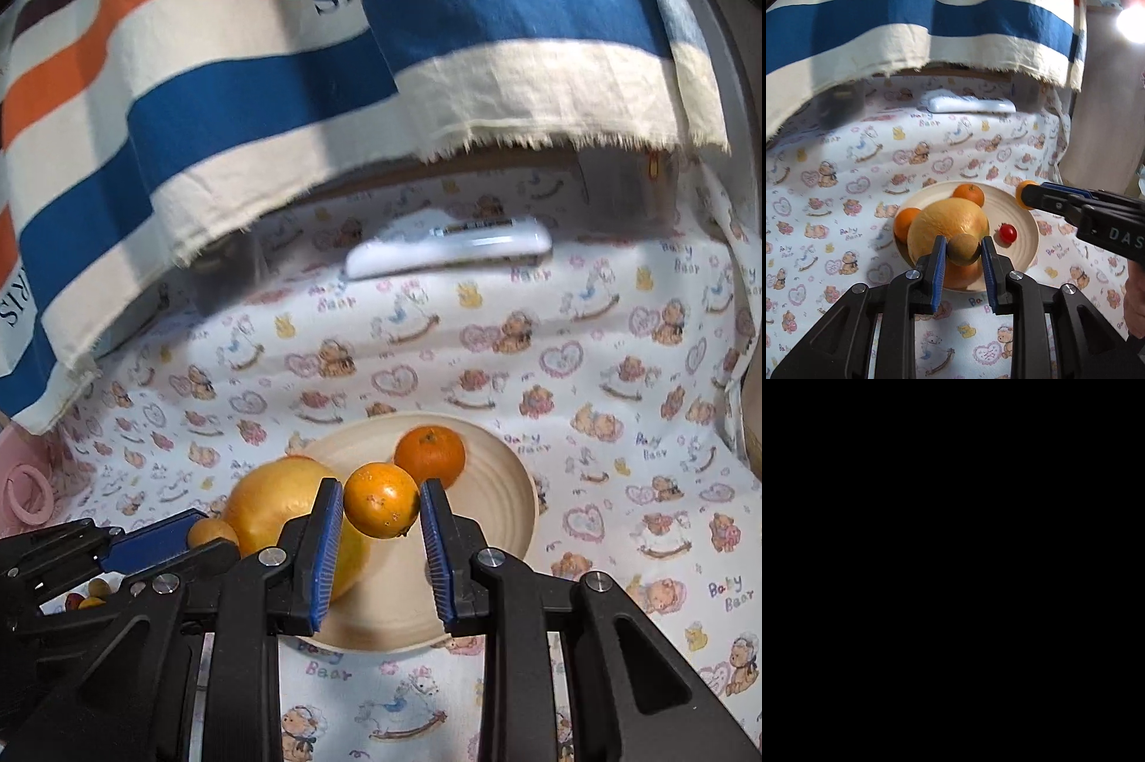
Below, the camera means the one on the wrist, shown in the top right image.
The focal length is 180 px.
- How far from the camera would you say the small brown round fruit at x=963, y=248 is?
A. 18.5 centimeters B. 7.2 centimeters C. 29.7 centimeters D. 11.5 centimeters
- D
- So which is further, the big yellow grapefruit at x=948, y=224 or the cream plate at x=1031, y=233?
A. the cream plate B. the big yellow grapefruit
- A
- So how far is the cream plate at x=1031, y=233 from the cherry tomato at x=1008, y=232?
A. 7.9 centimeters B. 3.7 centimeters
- B
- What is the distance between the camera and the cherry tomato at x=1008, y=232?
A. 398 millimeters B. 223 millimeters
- B
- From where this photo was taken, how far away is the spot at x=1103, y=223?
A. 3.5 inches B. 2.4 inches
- B
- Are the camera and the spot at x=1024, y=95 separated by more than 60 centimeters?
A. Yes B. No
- B
